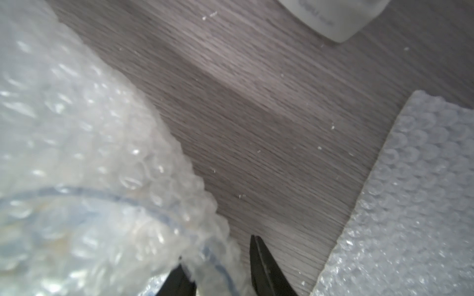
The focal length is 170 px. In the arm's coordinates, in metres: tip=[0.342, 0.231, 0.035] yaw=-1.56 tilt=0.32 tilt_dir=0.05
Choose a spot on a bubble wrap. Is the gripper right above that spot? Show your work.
Bubble wrap: at (404, 250)
Going straight down, the gripper lands at: (231, 224)
Gap right in the picture ≈ 0.117 m
Gap up in the picture ≈ -0.014 m
Picture right, in the arm's axes = (cos(yaw), sin(yaw)) = (cos(-1.56), sin(-1.56)) = (0.011, -1.000)
Picture up, in the arm's axes = (-sin(yaw), cos(yaw)) = (1.000, 0.011)
Move = gap right * picture right + gap up * picture up = 0.117 * (0.011, -1.000) + (-0.014) * (1.000, 0.011) = (-0.013, -0.117) m
New position = tip + move = (0.342, 0.231) + (-0.013, -0.117) = (0.329, 0.114) m
Distance to move = sqrt((-0.013)^2 + (-0.117)^2) = 0.118 m
Lined up (within 0.02 m)? 0.118 >= 0.02, so no
